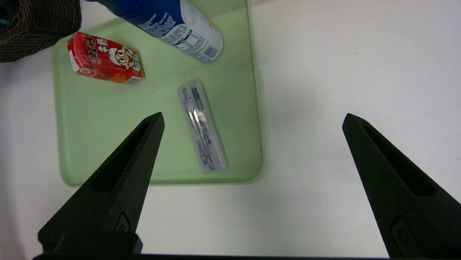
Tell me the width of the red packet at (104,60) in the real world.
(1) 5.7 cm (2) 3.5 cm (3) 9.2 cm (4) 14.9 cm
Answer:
1
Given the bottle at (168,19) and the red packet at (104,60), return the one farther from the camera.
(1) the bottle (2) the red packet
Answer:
2
